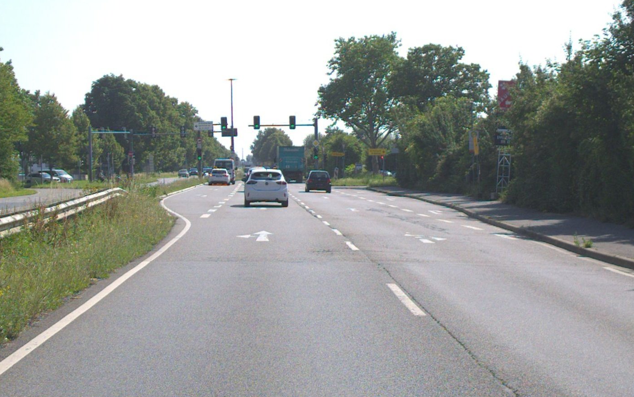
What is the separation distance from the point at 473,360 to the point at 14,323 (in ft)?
12.7

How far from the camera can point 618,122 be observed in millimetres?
40683

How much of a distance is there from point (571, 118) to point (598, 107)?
785cm

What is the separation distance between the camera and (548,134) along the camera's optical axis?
55.2 metres

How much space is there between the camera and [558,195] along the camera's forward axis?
55.6 meters

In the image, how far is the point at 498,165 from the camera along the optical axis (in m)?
76.9

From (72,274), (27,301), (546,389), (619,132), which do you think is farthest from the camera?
(619,132)

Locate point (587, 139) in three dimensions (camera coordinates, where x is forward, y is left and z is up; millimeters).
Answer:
(47945, -8298, 1808)

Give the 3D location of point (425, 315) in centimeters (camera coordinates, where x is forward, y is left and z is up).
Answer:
(1642, -114, -123)

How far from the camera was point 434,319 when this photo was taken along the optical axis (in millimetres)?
15969

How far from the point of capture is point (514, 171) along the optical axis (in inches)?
2890

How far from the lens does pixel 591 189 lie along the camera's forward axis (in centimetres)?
4860

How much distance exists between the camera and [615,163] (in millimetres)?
44206

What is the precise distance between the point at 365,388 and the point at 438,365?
1.54 metres

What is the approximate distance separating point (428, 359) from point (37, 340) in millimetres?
3576

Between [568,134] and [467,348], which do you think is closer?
[467,348]

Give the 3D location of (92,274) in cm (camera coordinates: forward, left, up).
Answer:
(1957, 285, -95)

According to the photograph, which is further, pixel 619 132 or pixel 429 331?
pixel 619 132

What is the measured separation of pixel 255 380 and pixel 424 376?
51.4 inches

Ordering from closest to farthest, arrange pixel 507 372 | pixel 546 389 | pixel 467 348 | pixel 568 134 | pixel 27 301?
pixel 546 389, pixel 507 372, pixel 467 348, pixel 27 301, pixel 568 134

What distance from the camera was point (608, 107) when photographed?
4001 cm

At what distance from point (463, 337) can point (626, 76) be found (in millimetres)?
27898
